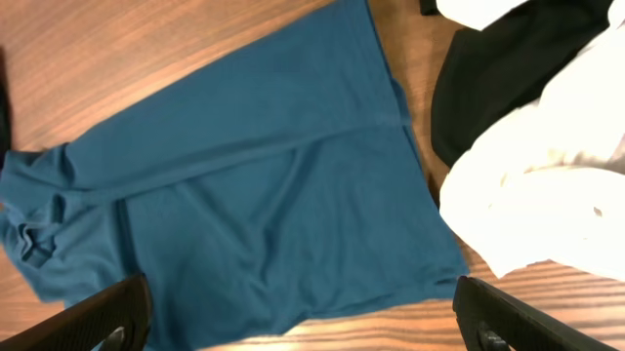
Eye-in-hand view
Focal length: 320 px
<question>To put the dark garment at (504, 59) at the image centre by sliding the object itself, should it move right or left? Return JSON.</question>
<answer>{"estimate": "left"}</answer>
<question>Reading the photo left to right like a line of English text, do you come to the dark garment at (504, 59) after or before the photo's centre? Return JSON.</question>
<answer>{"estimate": "after"}</answer>
